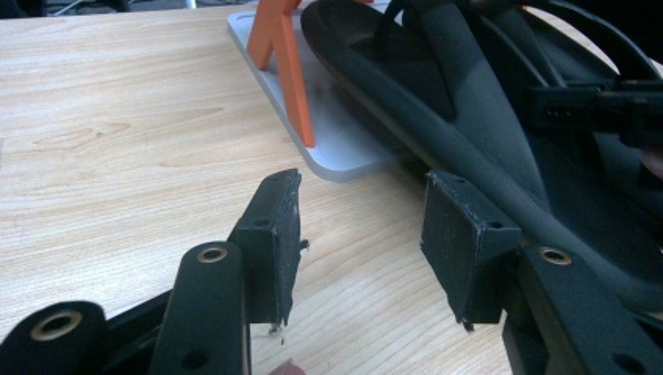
Tell me if the flat base plate at (329, 132) is beyond 10 centimetres from the camera. Write 1 for yes and 0 for no.
1
Say the depth of the point at (138, 49). Roughly is fine. Spell it out.
thirty-three centimetres
Which is more close to camera, the point at (416, 107) or the point at (189, 286)?
the point at (189, 286)
Measure the point at (149, 336) to the flat base plate at (329, 132), straight line. Roughly is fine. Spell it out.
twenty-two centimetres
Is the point at (351, 50) at a shallower depth than the point at (149, 336)? Write 1 for yes and 0 for no.
0
